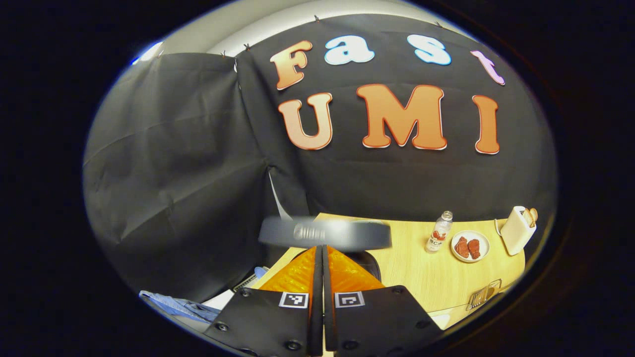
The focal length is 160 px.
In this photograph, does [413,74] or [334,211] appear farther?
[334,211]

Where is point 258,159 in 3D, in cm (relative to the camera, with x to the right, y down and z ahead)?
(-39.2, -15.1, 100.5)

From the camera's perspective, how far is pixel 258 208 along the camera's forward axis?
39.50 inches

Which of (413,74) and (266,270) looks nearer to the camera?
(413,74)

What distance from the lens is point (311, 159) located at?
882 mm

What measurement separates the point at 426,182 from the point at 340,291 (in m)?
0.692

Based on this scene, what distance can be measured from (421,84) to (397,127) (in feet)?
0.835

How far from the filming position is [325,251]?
129 mm

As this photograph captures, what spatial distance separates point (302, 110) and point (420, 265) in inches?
37.70

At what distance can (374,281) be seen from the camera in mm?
79

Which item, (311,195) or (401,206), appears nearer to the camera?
(401,206)

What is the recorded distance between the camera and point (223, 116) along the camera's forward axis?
2.490ft

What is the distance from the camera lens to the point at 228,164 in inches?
31.12

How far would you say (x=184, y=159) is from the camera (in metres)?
0.545

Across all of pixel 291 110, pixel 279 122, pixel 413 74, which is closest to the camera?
pixel 413 74

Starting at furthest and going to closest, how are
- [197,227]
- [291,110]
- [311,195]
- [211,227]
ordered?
1. [311,195]
2. [291,110]
3. [211,227]
4. [197,227]

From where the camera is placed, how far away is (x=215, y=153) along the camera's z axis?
2.334 ft

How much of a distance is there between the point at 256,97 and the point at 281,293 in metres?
1.126

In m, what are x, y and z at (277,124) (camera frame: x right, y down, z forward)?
(-0.249, -0.400, 0.930)

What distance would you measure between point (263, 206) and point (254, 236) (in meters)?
0.251

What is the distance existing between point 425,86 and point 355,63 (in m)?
0.326

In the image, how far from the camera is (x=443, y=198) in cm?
54.6

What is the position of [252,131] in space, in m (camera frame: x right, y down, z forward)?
(-0.440, -0.377, 0.975)
